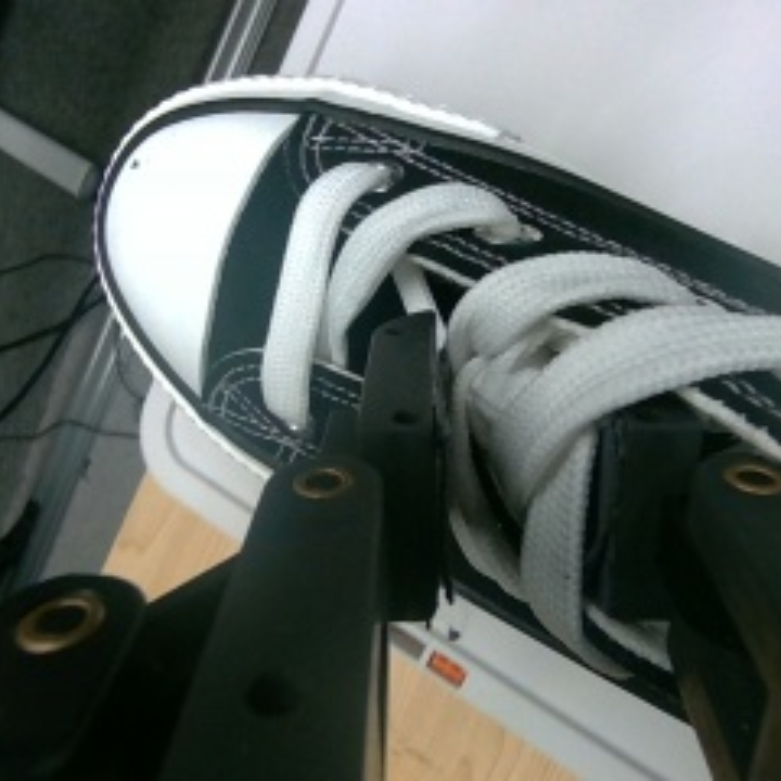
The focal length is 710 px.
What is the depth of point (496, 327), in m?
0.10
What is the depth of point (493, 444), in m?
0.10
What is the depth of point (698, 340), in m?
0.09
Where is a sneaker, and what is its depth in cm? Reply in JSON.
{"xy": [317, 206], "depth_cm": 12.1}
